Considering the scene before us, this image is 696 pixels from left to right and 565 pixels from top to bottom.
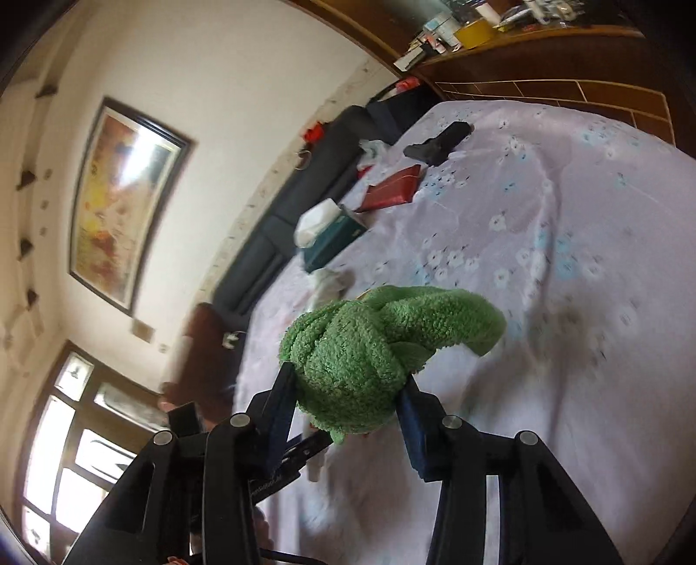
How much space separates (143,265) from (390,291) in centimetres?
248.2

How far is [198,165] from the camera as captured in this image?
1.453 meters

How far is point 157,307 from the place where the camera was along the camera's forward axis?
7.086 feet

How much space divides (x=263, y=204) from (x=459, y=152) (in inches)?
62.70

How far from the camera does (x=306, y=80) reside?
1.203 meters

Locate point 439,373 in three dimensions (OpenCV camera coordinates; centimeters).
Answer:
(8.8, 6.7, 23.0)

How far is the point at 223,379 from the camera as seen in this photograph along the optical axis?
69.29 inches

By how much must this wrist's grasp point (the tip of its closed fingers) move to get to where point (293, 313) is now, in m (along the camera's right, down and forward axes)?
(-0.112, -0.009, 0.461)

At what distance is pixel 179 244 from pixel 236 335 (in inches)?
34.41

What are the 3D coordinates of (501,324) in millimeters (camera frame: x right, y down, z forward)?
(87, 13, 129)

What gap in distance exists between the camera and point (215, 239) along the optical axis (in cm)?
182.5

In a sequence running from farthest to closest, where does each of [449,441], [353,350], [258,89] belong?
[258,89], [353,350], [449,441]

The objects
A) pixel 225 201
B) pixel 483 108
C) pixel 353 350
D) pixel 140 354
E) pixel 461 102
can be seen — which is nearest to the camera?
pixel 353 350

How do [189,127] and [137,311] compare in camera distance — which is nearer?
[189,127]

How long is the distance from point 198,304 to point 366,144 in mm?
1916

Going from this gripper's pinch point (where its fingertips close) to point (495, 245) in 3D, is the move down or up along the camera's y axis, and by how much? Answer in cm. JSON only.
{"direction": "up", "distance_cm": 9.4}

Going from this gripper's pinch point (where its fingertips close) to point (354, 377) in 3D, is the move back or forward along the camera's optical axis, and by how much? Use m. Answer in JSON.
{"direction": "back", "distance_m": 0.030}

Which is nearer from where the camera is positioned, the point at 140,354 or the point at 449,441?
the point at 449,441

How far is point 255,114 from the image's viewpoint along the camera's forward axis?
1306 mm

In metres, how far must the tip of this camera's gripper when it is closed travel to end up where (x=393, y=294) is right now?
0.048

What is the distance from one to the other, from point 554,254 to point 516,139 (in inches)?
8.28

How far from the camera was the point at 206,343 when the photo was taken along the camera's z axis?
1.885 meters

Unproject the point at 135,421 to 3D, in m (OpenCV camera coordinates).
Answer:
(-2.727, 1.581, 2.431)

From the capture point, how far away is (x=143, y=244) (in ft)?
5.673

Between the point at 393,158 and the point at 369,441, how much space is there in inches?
23.59

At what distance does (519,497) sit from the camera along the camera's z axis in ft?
0.138

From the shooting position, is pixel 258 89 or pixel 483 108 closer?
pixel 483 108
